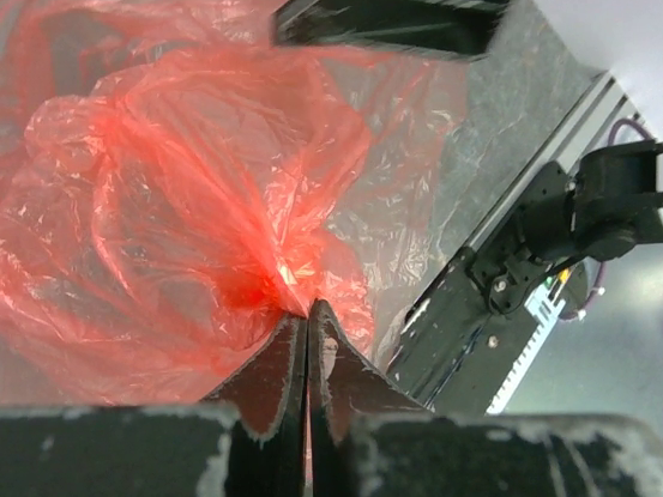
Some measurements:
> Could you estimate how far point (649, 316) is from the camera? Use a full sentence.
Point (649, 316) sits 0.627 metres from the camera.
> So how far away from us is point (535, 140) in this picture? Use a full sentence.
The estimated depth of point (535, 140) from the camera is 0.593 metres.
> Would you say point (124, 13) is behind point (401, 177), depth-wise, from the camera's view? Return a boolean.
False
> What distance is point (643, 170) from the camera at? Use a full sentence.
From the viewpoint of this photo, point (643, 170) is 0.421 metres away.
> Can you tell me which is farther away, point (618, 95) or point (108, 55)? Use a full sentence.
Out of point (618, 95) and point (108, 55), the one further from the camera is point (618, 95).
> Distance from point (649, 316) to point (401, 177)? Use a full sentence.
The Euclidean distance from point (401, 177) to point (649, 316) measures 0.374 metres.
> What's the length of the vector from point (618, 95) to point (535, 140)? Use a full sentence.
The Euclidean distance from point (618, 95) to point (535, 140) measures 0.201 metres.
